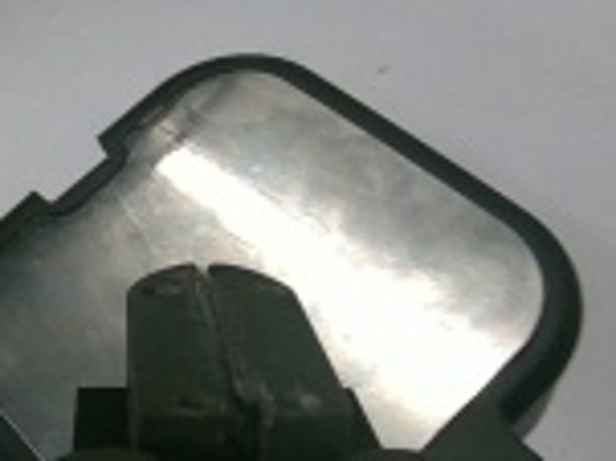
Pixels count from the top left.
- The shiny lid at <373, 218> — depth in centimeters?
- 10.7 cm
- need distance the shiny lid at <373, 218> to the spot at <275, 352>
(Unit: centimeters)
- 2.6 cm
- Is the spot at <479, 246> nearer to the point the photo was taken from than the spot at <124, 454>? Write 1 for yes and 0 for no.
- 0
- Given the spot at <157, 210> and the spot at <108, 34>, return the one farther from the camera.
- the spot at <108, 34>
- In this picture, how far from the camera is the spot at <275, 352> in centimeters?
- 8.7 cm
- Guess how far the spot at <104, 91> is from the lens. (Unit: centimeters)
- 26.4 cm
- What's the depth of the spot at <552, 152> in this frame in centimeters?
- 23.6 cm
